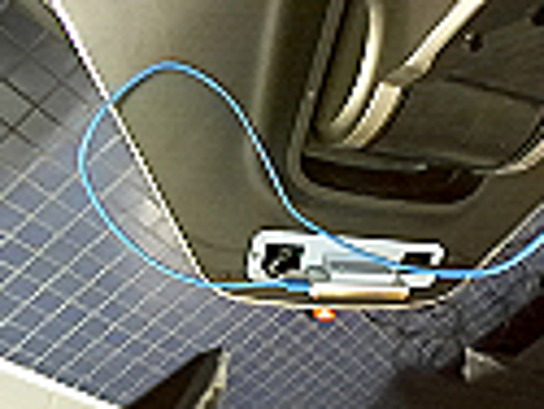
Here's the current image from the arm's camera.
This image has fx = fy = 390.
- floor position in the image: 15,250
